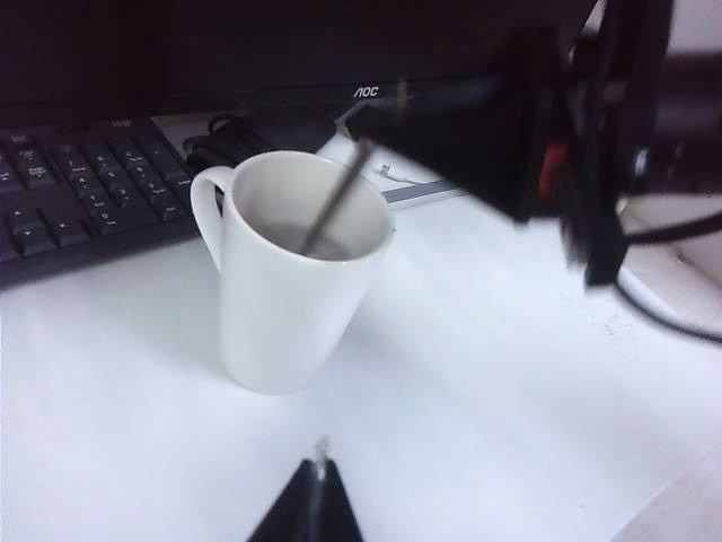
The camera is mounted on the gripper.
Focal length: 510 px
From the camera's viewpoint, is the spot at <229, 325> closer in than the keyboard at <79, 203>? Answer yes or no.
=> yes
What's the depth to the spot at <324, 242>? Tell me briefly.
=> 294 millimeters from the camera.
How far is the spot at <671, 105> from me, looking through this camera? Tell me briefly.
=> Maybe 178 millimeters.
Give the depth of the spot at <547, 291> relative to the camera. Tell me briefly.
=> Looks like 459 millimeters.
